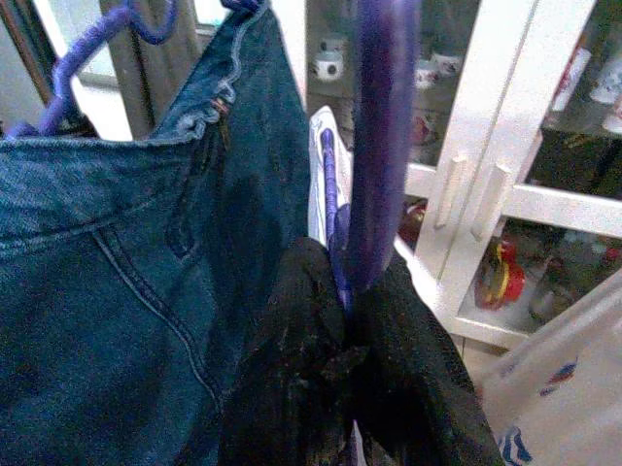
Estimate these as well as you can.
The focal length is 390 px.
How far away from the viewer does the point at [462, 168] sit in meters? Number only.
0.641
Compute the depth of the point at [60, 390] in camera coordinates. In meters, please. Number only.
0.118
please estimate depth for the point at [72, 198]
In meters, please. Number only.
0.110
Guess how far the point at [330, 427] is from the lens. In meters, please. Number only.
0.060
